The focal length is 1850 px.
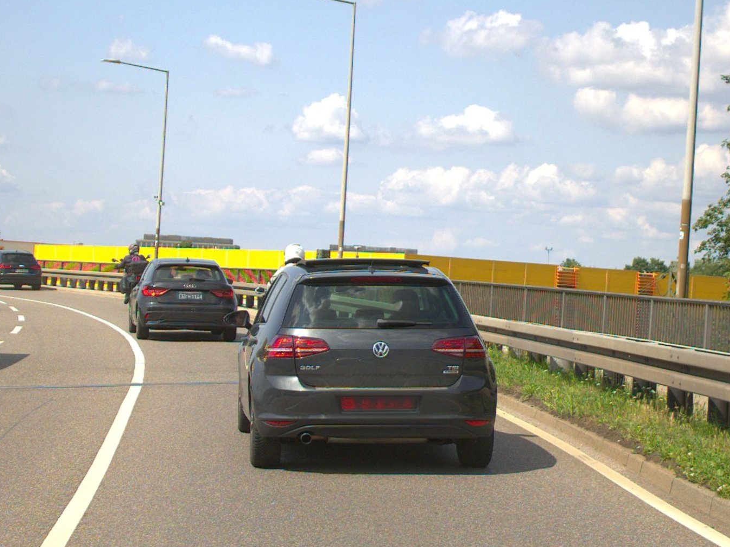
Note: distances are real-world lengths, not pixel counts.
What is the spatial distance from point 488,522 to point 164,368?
13.6 m

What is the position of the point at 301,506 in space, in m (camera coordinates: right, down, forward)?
(-0.39, 1.41, 11.28)

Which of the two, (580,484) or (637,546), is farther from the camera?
(580,484)

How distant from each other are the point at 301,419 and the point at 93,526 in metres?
2.10

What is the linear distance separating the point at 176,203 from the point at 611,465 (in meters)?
58.2

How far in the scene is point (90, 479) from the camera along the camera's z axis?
12.5m

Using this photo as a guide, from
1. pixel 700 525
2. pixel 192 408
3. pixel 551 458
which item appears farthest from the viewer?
pixel 192 408

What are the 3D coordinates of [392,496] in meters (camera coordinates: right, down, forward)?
(0.17, 1.40, 11.67)

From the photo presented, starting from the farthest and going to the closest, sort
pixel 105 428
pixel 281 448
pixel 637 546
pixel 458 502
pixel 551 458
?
pixel 105 428 > pixel 551 458 > pixel 281 448 > pixel 458 502 > pixel 637 546

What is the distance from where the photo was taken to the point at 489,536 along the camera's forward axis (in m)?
10.1

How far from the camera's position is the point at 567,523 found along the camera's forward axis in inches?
416

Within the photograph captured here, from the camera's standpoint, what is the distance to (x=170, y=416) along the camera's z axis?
1722cm

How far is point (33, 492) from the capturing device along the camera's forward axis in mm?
11741

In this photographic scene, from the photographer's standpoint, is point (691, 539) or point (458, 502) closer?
point (691, 539)

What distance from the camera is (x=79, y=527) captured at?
33.7 ft

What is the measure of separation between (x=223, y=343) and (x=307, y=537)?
20.1m

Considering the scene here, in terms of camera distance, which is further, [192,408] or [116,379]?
[116,379]

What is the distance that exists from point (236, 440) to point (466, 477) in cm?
286

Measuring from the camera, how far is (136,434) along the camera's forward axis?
15448mm

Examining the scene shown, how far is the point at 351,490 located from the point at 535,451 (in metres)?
2.88

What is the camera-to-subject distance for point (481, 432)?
12173 millimetres

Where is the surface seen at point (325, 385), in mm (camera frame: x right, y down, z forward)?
(-254, 726, 12046)

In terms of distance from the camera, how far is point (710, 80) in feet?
87.1
